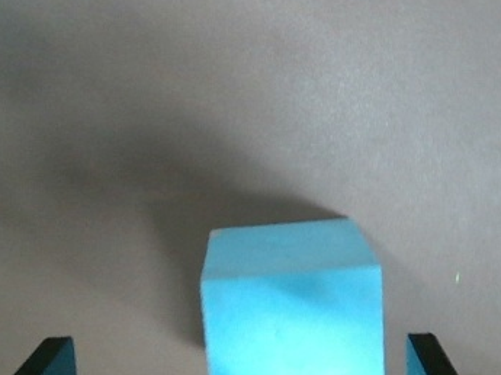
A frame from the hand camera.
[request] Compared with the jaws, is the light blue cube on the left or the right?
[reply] right
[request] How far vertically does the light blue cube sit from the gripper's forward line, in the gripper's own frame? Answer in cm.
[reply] up by 0.4 cm
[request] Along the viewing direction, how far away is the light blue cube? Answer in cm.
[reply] 19.2 cm
